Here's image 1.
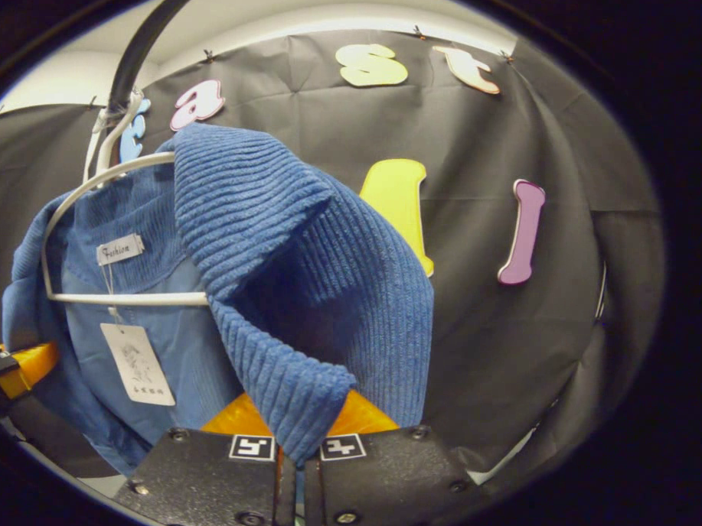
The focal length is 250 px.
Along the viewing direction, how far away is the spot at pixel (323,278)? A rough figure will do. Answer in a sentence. The spot at pixel (323,278) lies at roughly 100 mm from the camera.
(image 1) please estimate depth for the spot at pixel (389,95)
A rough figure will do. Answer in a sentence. Relative to the camera, the spot at pixel (389,95) sits at a depth of 521 mm.
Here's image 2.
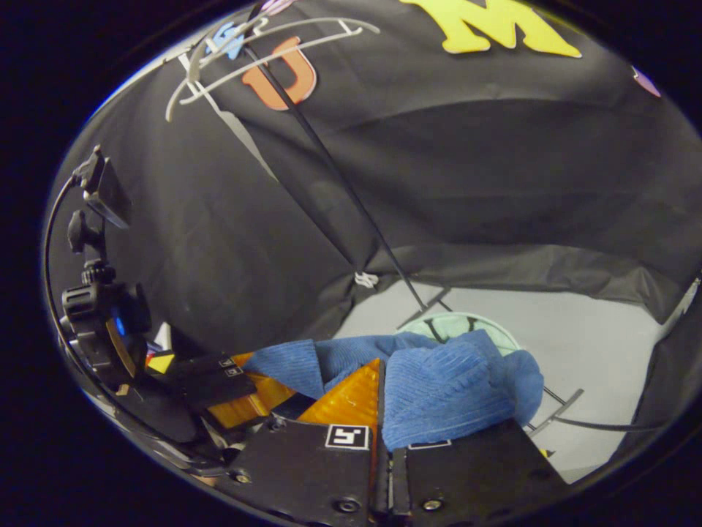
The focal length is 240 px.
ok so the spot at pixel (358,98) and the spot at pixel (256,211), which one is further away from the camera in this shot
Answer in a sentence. For the spot at pixel (358,98) versus the spot at pixel (256,211), the deeper object is the spot at pixel (256,211).
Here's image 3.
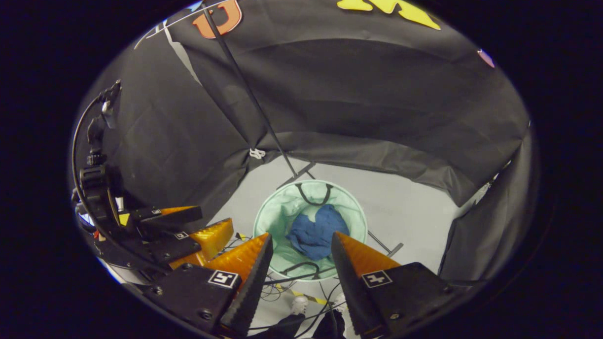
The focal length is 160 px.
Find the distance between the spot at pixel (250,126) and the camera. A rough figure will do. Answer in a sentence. The spot at pixel (250,126) appears at a camera distance of 799 mm.
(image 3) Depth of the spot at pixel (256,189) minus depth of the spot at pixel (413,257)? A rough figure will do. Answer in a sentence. Along the optical axis, the spot at pixel (256,189) lies beyond the spot at pixel (413,257) by 564 mm.
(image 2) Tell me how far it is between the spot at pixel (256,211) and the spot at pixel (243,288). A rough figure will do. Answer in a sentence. distance from the spot at pixel (256,211) to the spot at pixel (243,288) is roughly 428 mm
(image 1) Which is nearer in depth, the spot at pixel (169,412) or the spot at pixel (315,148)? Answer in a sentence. Depth-wise, of the spot at pixel (169,412) and the spot at pixel (315,148), the nearer is the spot at pixel (169,412).
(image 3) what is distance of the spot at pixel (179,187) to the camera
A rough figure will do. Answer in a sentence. The picture puts the spot at pixel (179,187) at a depth of 883 mm.
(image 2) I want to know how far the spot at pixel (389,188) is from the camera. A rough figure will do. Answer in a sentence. The distance from the camera to the spot at pixel (389,188) comes out to 664 mm.
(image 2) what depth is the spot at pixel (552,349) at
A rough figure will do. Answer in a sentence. Seen from the camera, the spot at pixel (552,349) lies at a depth of 581 mm.
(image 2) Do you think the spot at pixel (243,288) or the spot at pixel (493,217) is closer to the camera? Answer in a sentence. When the spot at pixel (243,288) and the spot at pixel (493,217) are compared by distance to the camera, the closer is the spot at pixel (493,217).
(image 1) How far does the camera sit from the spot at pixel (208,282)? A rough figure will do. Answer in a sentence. The z-distance from the camera to the spot at pixel (208,282) is 69 mm.
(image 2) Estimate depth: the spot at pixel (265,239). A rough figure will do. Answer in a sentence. Seen from the camera, the spot at pixel (265,239) lies at a depth of 990 mm.
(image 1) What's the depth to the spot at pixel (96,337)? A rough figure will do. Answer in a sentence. The spot at pixel (96,337) sits 118 mm from the camera.
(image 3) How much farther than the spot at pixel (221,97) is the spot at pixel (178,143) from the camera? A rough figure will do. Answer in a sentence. The depth of the spot at pixel (178,143) minus the depth of the spot at pixel (221,97) comes out to 179 mm.
